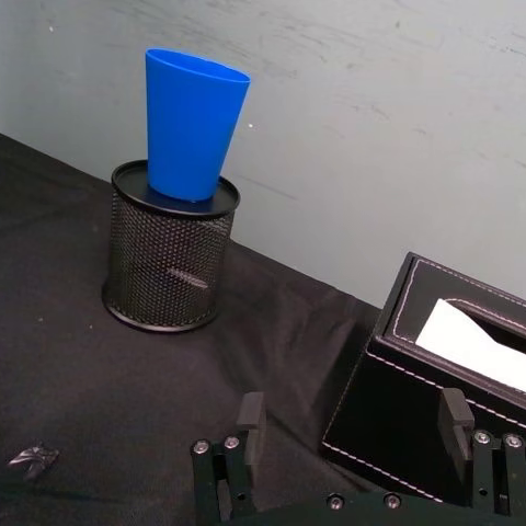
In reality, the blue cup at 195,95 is 5 cm wide.
